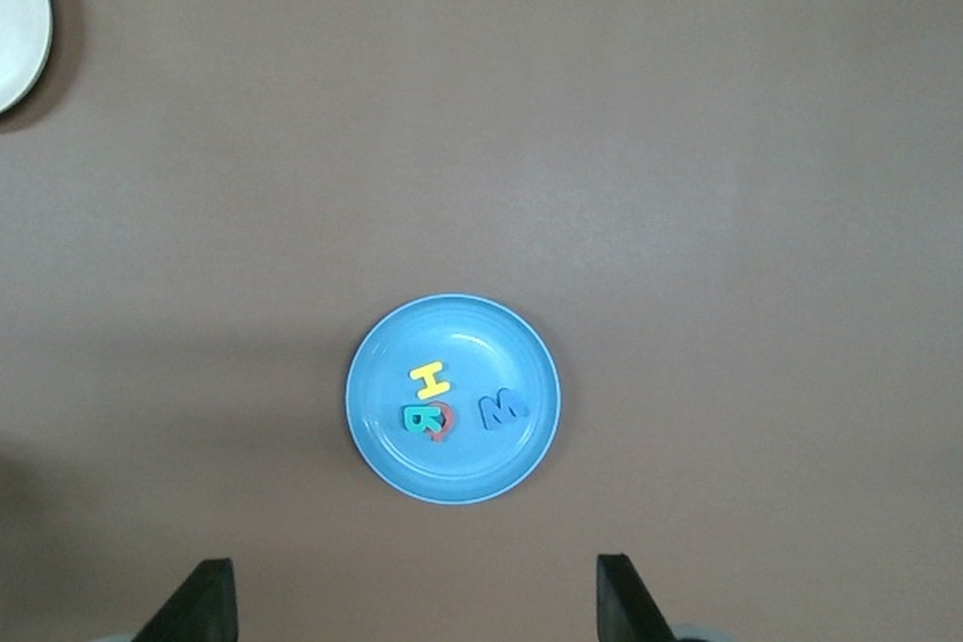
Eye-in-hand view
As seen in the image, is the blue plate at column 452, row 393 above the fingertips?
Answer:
Yes.
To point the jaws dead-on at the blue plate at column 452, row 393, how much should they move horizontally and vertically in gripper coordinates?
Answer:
9 mm right; 38 mm down.
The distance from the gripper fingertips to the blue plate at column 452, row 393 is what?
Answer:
420 mm.
